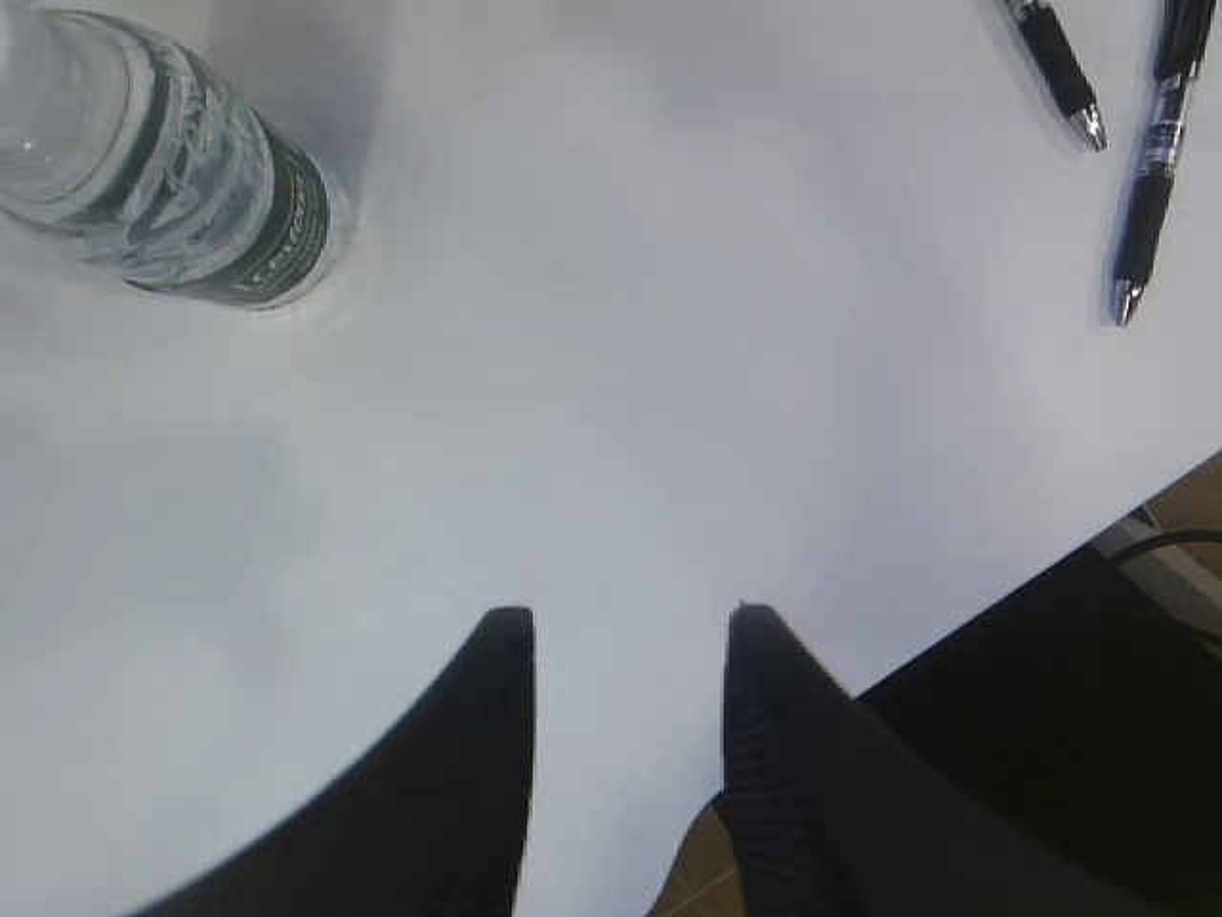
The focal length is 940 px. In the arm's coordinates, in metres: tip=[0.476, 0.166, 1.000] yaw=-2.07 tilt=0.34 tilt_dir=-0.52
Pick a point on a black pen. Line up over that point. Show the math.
Black pen: pixel (1186, 27)
Spot straight below the gripper: (616, 493)
Offset right in the image ≈ 0.203 m
Offset up in the image ≈ 0.171 m
Image right, in the arm's axes = (cos(yaw), sin(yaw)) = (cos(-2.07), sin(-2.07)) = (-0.479, -0.878)
Image up, in the arm's axes = (-sin(yaw), cos(yaw)) = (0.878, -0.479)
Move = offset right · image right + offset up · image up = 0.203 · (-0.479, -0.878) + 0.171 · (0.878, -0.479) = (0.053, -0.260) m
New position = tip + move = (0.476, 0.166) + (0.053, -0.260) = (0.529, -0.094) m
Distance to move = √(0.053² + (-0.260)²) = 0.265 m
Lined up to begin with (within 0.02 m)? 0.265 ≥ 0.02, so no
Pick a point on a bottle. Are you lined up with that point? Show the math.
Bottle: pixel (138, 163)
Spot straight below the gripper: (616, 493)
Offset right in the image ≈ -0.109 m
Offset up in the image ≈ 0.087 m
Image right, in the arm's axes = (cos(yaw), sin(yaw)) = (cos(-2.07), sin(-2.07)) = (-0.479, -0.878)
Image up, in the arm's axes = (-sin(yaw), cos(yaw)) = (0.878, -0.479)
Move = offset right · image right + offset up · image up = -0.109 · (-0.479, -0.878) + 0.087 · (0.878, -0.479) = (0.129, 0.054) m
New position = tip + move = (0.476, 0.166) + (0.129, 0.054) = (0.605, 0.220) m
Distance to move = √(0.129² + 0.054²) = 0.140 m
Lined up (within 0.02 m)? 0.140 ≥ 0.02, so no
